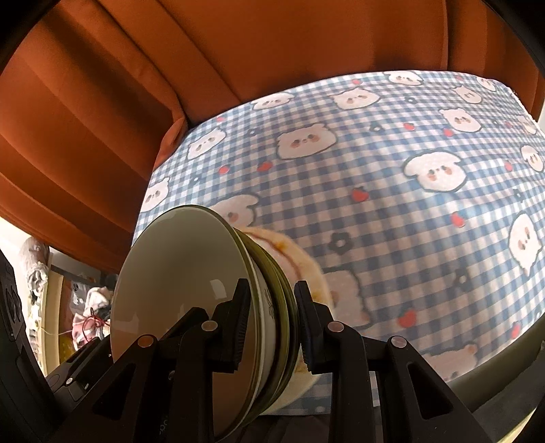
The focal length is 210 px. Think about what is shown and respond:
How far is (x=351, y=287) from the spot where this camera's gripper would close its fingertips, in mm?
118

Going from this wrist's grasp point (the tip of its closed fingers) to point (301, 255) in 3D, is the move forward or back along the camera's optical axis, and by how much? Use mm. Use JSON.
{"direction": "forward", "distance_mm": 68}

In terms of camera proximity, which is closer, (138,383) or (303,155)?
(138,383)

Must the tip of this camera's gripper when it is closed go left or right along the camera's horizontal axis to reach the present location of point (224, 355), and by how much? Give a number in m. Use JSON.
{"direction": "left", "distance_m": 0.018}

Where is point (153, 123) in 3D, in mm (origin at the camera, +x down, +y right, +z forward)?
(-321, -341, 478)

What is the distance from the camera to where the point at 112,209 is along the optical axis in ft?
1.92

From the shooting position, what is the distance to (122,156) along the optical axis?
0.43 meters

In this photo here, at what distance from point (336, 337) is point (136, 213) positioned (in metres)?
0.77

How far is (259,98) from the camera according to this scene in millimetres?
430

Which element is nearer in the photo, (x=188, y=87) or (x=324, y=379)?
(x=324, y=379)

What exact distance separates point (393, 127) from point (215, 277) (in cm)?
35.0

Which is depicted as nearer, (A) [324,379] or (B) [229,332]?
(B) [229,332]

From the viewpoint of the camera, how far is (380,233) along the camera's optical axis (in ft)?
0.72

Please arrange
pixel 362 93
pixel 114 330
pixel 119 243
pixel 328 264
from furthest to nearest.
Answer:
1. pixel 119 243
2. pixel 362 93
3. pixel 328 264
4. pixel 114 330

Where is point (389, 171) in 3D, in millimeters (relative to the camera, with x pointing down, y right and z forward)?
(-85, 162, 246)

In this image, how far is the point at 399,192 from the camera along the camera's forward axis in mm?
231

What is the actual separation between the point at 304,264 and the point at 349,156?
18.6 cm

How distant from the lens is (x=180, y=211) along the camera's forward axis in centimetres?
10.8

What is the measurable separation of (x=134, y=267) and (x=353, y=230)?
0.733ft

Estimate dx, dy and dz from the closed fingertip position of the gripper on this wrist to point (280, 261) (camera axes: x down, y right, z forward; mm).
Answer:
(-12, 8, 60)

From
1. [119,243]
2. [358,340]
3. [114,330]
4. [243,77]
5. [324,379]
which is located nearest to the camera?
[358,340]

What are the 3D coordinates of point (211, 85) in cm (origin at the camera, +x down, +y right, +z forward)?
(-33.4, -13.3, 37.1)

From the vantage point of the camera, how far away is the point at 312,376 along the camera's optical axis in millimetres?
147

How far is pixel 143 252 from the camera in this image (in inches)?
4.82

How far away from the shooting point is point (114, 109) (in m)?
0.35

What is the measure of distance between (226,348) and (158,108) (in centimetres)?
61.2

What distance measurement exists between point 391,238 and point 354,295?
7.9 cm
